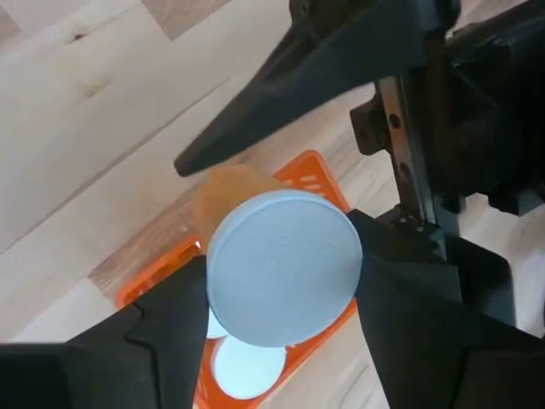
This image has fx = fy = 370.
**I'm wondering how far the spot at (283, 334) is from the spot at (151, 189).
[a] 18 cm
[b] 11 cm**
a

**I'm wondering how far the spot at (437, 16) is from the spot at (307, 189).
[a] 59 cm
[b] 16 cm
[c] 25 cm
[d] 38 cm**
b

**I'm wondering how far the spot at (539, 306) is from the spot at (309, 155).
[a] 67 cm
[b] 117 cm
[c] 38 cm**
c

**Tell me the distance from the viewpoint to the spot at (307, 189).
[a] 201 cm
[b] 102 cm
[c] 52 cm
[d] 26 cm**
d

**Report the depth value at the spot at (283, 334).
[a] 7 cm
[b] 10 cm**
b

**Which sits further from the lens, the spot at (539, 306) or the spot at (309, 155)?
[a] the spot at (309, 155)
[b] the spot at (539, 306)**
b

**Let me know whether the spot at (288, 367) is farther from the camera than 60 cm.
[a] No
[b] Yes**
a

